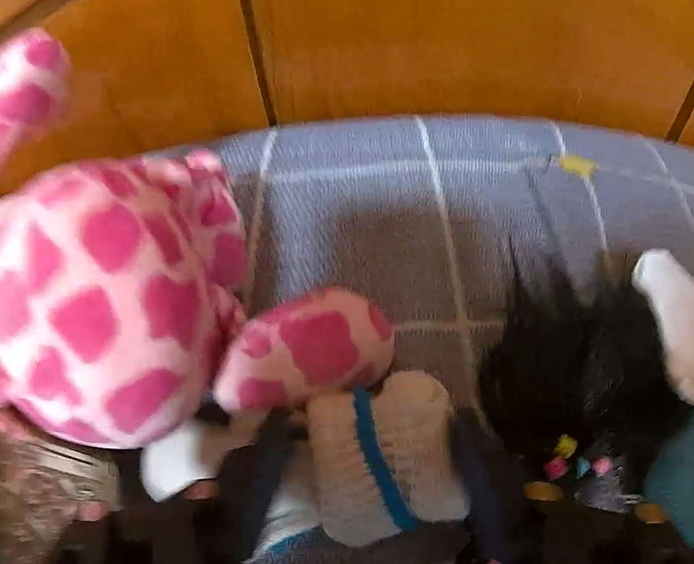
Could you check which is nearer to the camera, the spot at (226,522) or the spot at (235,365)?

the spot at (226,522)

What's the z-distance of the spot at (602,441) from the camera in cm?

roughly 10.9 centimetres

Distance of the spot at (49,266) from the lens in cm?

roughly 6.9 centimetres

